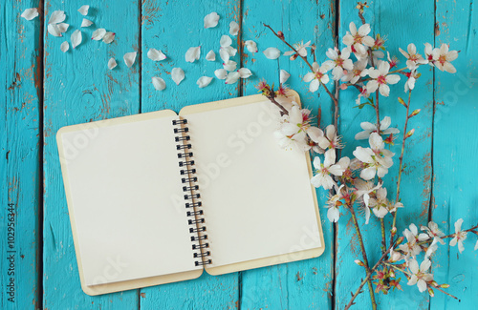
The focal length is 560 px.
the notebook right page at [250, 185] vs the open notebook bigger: The open notebook
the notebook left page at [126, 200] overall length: 17 centimetres
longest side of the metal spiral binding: 15 centimetres
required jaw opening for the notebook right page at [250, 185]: 12 centimetres
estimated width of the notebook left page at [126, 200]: 12 centimetres
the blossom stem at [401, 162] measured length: 15 centimetres
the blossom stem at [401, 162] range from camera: 57 centimetres
